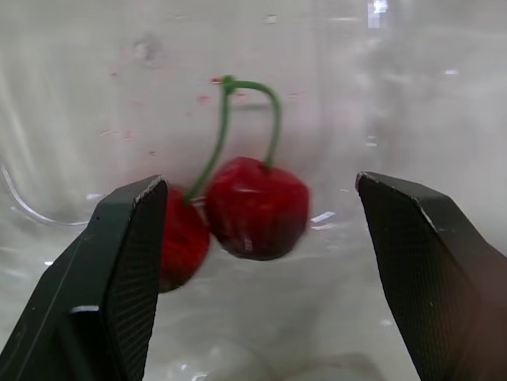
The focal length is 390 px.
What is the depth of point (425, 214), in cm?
7.2
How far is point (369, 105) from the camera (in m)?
0.123
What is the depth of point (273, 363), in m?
0.165
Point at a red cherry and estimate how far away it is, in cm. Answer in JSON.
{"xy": [256, 204], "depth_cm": 11.4}
